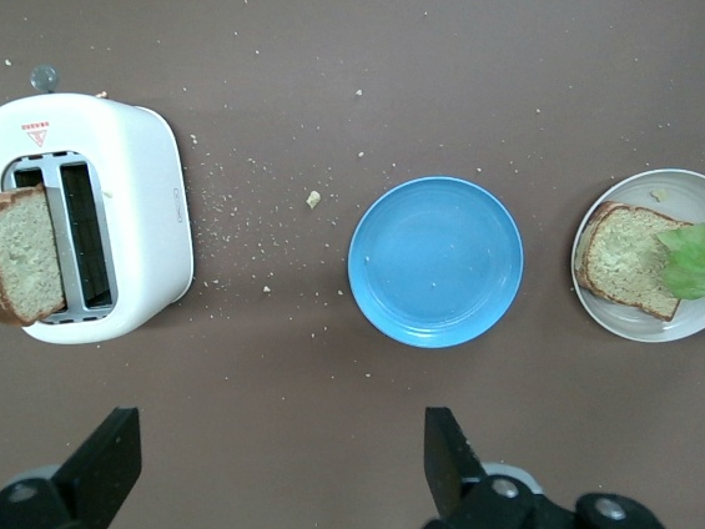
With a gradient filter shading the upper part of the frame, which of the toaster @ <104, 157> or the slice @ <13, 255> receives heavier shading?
The toaster.
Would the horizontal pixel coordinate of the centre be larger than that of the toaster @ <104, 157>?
Yes.
